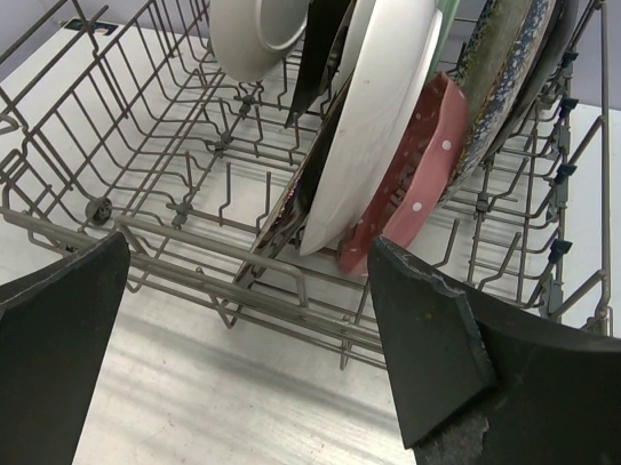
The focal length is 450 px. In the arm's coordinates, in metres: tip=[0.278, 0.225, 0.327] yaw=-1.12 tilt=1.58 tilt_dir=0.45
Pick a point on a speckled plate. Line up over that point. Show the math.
Speckled plate: at (518, 30)
Where the gripper would land: (306, 442)
Offset right in the image ≈ 0.151 m
Offset up in the image ≈ 0.161 m
Image right, in the arm's axes = (cos(yaw), sin(yaw)) = (cos(-1.12), sin(-1.12)) = (0.436, -0.900)
Image up, in the arm's axes = (-sin(yaw), cos(yaw)) = (0.900, 0.436)
Move = offset right × image right + offset up × image up = 0.151 × (0.436, -0.900) + 0.161 × (0.900, 0.436) = (0.211, -0.066) m
Goal = tip + move = (0.278, 0.225) + (0.211, -0.066) = (0.489, 0.159) m
Length of the move = √(0.211² + (-0.066)²) = 0.221 m
Lined up before moving (within 0.02 m)? 0.221 ≥ 0.02, so no
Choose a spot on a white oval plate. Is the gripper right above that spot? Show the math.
White oval plate: at (404, 14)
Where the gripper would land: (306, 442)
Offset right in the image ≈ 0.073 m
Offset up in the image ≈ 0.121 m
Image right, in the arm's axes = (cos(yaw), sin(yaw)) = (cos(-1.12), sin(-1.12)) = (0.436, -0.900)
Image up, in the arm's axes = (-sin(yaw), cos(yaw)) = (0.900, 0.436)
Move = offset right × image right + offset up × image up = 0.073 × (0.436, -0.900) + 0.121 × (0.900, 0.436) = (0.141, -0.013) m
Goal = tip + move = (0.278, 0.225) + (0.141, -0.013) = (0.419, 0.212) m
Length of the move = √(0.141² + (-0.013)²) = 0.142 m
Lined up (within 0.02 m)? 0.142 ≥ 0.02, so no
